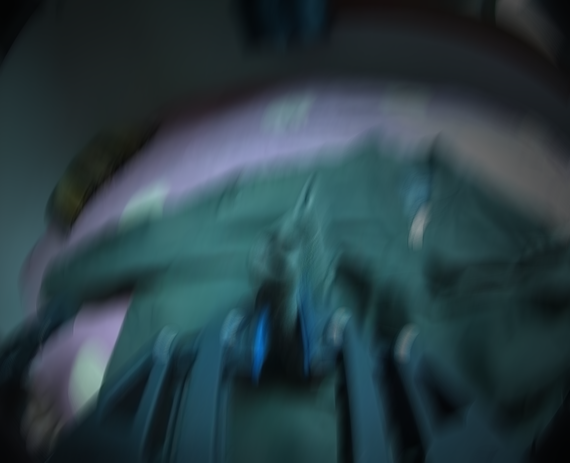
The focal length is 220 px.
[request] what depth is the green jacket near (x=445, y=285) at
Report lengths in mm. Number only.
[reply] 148
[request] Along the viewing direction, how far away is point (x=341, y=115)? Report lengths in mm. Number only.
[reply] 355
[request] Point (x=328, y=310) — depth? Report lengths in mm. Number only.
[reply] 88
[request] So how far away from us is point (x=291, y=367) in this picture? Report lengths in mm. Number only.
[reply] 131
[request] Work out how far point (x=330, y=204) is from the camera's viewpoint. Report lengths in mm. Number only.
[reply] 211
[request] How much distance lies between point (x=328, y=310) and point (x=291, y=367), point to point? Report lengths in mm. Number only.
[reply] 76
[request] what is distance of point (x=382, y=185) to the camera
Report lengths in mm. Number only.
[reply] 217
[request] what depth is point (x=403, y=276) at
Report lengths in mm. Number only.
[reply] 143
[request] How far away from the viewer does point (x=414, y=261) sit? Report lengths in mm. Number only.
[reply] 155
